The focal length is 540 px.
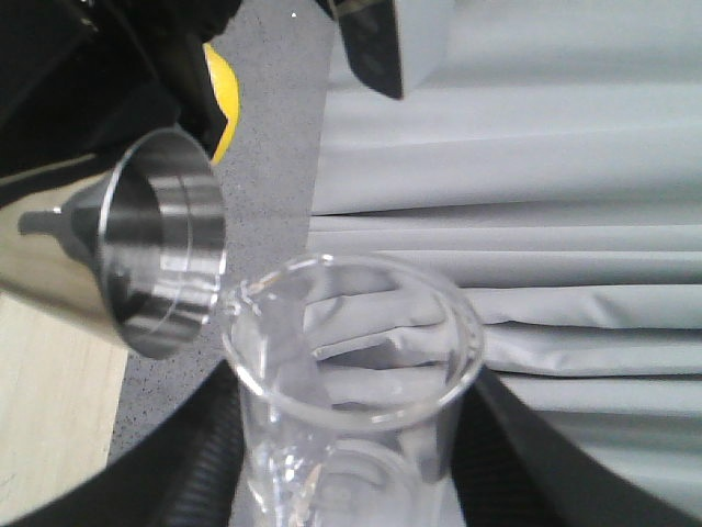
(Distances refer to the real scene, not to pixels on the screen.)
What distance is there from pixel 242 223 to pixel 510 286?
308 millimetres

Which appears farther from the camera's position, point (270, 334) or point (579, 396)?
point (579, 396)

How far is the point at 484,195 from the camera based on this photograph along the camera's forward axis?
661 millimetres

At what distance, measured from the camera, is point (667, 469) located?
0.513m

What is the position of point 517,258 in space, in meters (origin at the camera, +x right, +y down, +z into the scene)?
(0.181, 0.008, 0.601)

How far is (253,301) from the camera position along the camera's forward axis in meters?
0.113

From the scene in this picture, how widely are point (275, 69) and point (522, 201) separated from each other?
0.330 m

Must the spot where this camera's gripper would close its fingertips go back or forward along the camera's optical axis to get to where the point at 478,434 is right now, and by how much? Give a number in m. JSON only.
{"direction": "back", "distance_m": 0.022}

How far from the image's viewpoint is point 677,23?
0.668m

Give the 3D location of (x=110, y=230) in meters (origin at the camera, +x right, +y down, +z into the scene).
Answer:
(-0.050, -0.004, 0.110)

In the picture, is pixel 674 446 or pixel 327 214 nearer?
pixel 674 446

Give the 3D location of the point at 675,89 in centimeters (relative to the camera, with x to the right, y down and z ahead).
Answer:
(40.5, -20.5, 68.6)

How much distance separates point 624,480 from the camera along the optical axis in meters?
0.073

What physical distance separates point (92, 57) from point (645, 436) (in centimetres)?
58.8

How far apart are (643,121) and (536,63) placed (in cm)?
15.1

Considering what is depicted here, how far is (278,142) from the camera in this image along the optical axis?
0.594 metres

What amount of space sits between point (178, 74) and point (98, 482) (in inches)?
4.66

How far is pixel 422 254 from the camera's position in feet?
2.068

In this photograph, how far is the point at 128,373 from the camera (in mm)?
363

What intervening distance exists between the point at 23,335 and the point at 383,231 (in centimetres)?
45.6

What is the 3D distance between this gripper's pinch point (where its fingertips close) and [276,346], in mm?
22

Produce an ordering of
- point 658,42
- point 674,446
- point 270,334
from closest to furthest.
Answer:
point 270,334, point 674,446, point 658,42

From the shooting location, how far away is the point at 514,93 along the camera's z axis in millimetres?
726

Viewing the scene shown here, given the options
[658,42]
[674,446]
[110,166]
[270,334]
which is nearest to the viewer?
[110,166]

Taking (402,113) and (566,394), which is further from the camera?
(402,113)

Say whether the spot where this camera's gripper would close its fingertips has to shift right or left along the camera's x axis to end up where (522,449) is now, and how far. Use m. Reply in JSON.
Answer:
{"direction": "right", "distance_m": 0.024}

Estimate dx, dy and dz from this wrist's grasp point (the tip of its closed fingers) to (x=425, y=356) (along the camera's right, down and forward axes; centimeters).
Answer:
(1.9, -0.2, 3.7)
